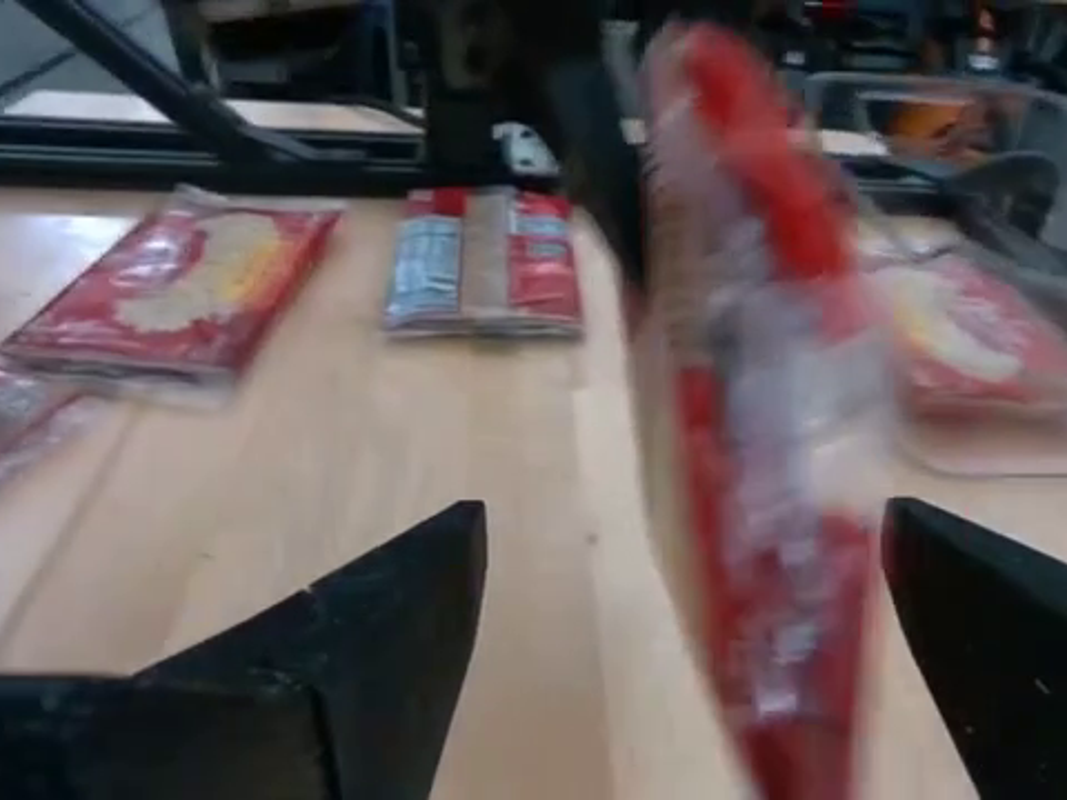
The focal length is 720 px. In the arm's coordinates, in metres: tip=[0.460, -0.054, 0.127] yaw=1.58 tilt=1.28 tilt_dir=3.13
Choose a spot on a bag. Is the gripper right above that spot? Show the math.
Bag: pixel (763, 423)
Where the gripper would land: (683, 525)
Error right in the picture ≈ 0.011 m
Error up in the picture ≈ 0.007 m
Picture right, in the arm's axes = (cos(yaw), sin(yaw)) = (cos(1.58), sin(1.58)) = (-0.009, 1.000)
Picture up, in the arm's axes = (-sin(yaw), cos(yaw)) = (-1.000, -0.009)
Move = error right · picture right + error up · picture up = 0.011 · (-0.009, 1.000) + 0.007 · (-1.000, -0.009) = (-0.007, 0.011) m
New position = tip + move = (0.460, -0.054) + (-0.007, 0.011) = (0.453, -0.043) m
Length of the move = √((-0.007)² + 0.011²) = 0.013 m
Lined up (within 0.02 m)? 0.013 < 0.02, so yes
